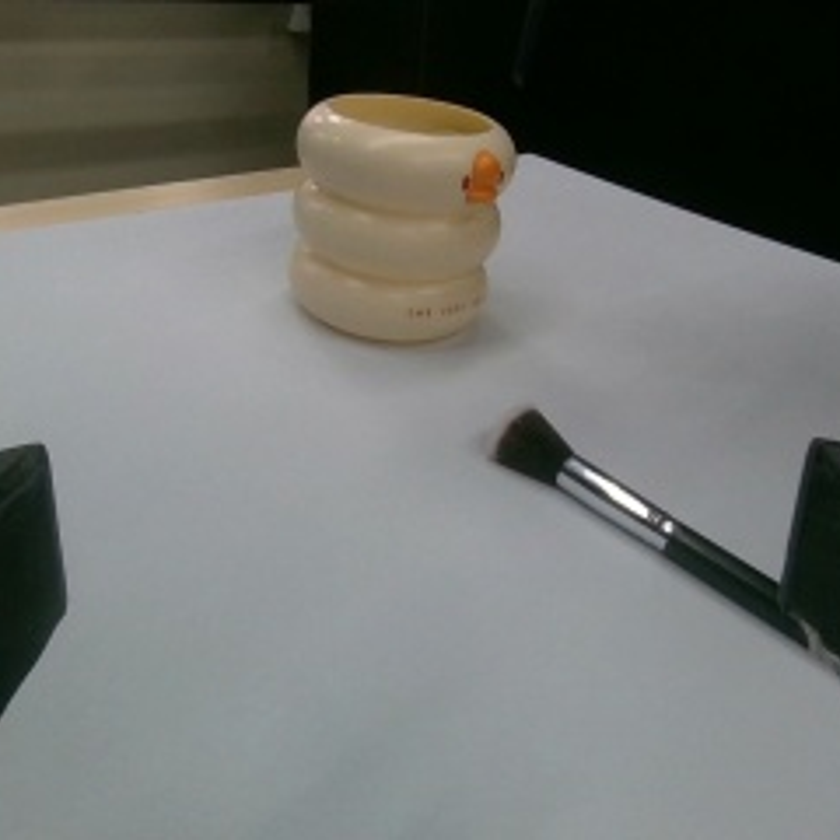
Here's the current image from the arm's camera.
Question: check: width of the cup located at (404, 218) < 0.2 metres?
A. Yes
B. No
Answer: A

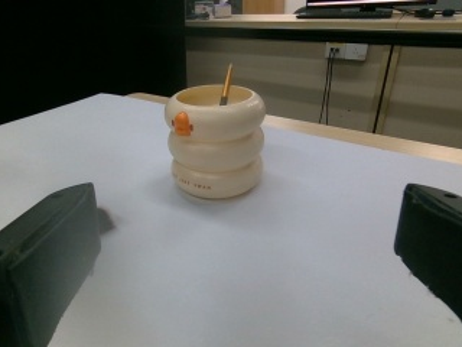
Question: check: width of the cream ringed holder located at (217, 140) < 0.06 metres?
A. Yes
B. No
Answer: B

